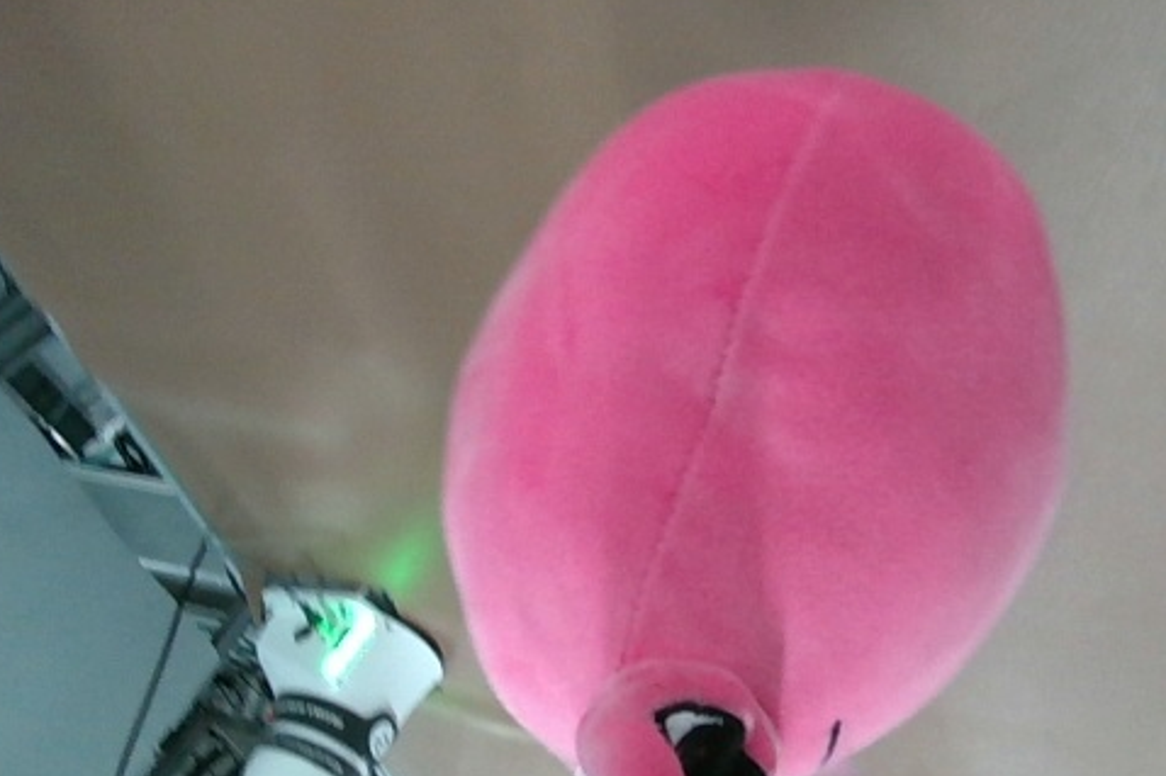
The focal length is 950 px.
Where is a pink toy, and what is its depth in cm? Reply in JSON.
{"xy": [755, 478], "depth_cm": 15.9}
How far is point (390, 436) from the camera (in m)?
0.784
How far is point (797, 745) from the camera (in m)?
0.163
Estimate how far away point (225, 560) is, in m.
1.087
